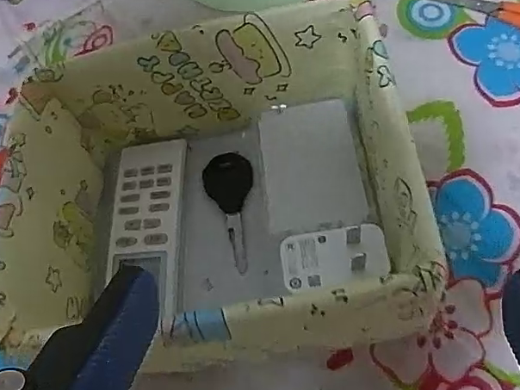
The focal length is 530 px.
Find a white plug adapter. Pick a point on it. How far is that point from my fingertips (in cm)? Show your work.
Where the fingertips would meet: pixel (334, 280), depth ≈ 12.9 cm
White plug adapter: pixel (333, 254), depth ≈ 22.8 cm
Forward = object depth − fingertip depth = 22.8 − 12.9 = 9.9 cm
Right of the fingertips ≈ 0.1 cm
Down from the fingertips ≈ 1.6 cm
Straight-line distance = √(forward² + right² + down²) = √(9.9² + 0.1² + 1.6²) = 10.0 cm
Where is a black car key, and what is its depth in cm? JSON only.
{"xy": [228, 187], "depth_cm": 31.4}
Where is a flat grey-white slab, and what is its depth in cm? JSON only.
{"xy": [312, 161], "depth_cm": 28.3}
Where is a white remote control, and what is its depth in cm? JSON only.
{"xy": [144, 207], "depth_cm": 29.0}
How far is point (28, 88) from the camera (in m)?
0.259
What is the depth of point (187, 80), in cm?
28.6
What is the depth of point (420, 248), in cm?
19.2
